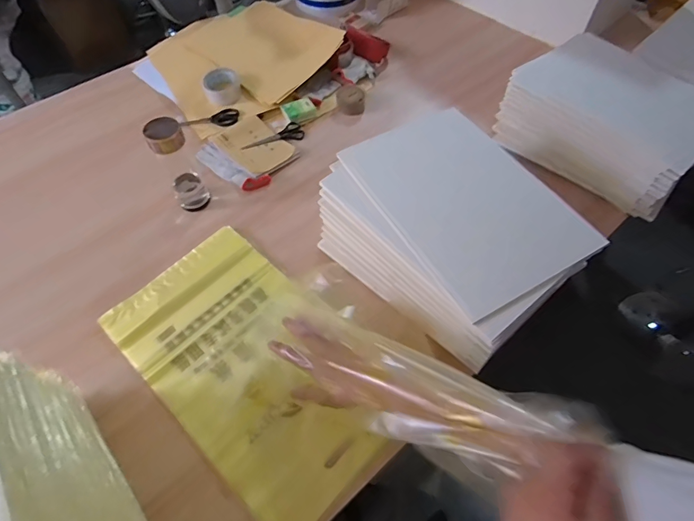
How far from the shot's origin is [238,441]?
61.0 centimetres

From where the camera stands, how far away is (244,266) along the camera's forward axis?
0.78 m

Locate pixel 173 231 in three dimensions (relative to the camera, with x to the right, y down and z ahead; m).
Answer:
(-0.372, -0.062, 0.863)

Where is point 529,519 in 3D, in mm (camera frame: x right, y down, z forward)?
(144, 203, 318)

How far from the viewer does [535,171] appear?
96.0cm

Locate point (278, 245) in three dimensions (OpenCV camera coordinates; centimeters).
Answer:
(-15.5, -3.4, 91.0)

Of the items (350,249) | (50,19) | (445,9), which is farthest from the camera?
(50,19)

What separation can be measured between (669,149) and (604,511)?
0.77m

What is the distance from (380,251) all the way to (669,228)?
1.36 m

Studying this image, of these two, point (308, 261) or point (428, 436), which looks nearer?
point (428, 436)

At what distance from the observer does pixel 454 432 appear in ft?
1.45

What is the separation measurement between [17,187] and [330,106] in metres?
0.83

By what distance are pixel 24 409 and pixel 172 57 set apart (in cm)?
97.0

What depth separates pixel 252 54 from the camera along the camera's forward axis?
1071mm

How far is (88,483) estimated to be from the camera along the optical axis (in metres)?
0.48

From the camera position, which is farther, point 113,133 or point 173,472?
point 113,133

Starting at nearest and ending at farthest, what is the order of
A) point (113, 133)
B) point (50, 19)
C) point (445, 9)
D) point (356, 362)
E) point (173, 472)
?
point (356, 362) < point (173, 472) < point (113, 133) < point (445, 9) < point (50, 19)

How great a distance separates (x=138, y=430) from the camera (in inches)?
24.53

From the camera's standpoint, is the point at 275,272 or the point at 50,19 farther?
the point at 50,19

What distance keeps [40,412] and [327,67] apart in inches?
37.40

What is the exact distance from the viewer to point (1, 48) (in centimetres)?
182.7

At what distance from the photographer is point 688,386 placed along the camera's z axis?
5.392 feet

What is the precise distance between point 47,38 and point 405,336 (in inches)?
102.47
